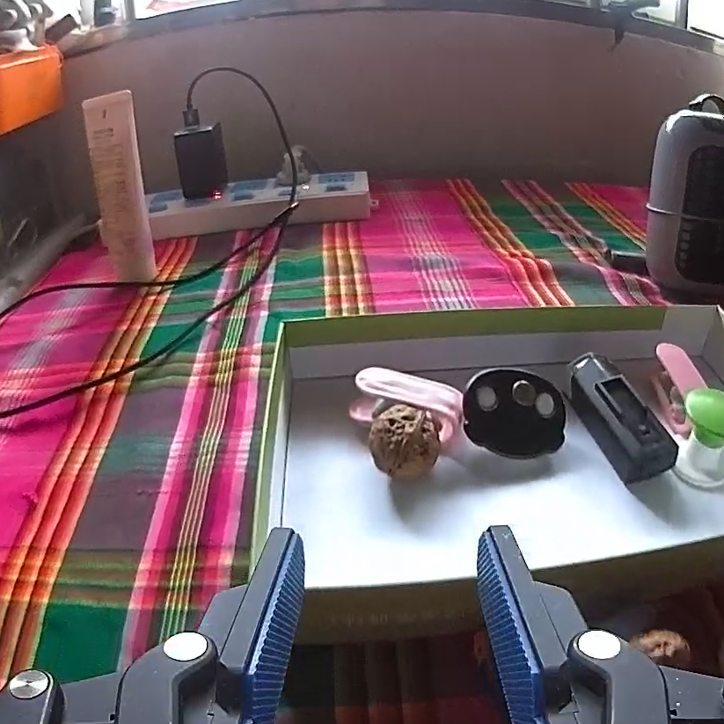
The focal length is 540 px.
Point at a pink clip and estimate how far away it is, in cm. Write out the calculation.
Pixel: (382, 387)
Edges: (361, 392), (462, 419)
Span in pixels = √((462 − 361)² + (419 − 392)²) = 105 px
True span ≈ 4.3 cm
Distance from the camera = focal length × true span ÷ span in pixels = 540 × 4.3 ÷ 105 = 22.1 cm
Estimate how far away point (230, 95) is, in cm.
51.7
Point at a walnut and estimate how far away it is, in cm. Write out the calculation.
Pixel: (401, 435)
Edges: (404, 405), (404, 479)
Span in pixels = 479 − 405 = 74 px
True span ≈ 2.9 cm
Distance from the camera = focal length × true span ÷ span in pixels = 540 × 2.9 ÷ 74 = 21.2 cm
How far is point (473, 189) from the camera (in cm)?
52.8
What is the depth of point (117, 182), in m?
0.326
